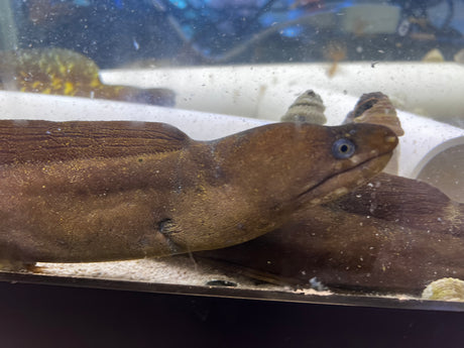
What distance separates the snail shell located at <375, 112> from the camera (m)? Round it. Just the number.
0.26

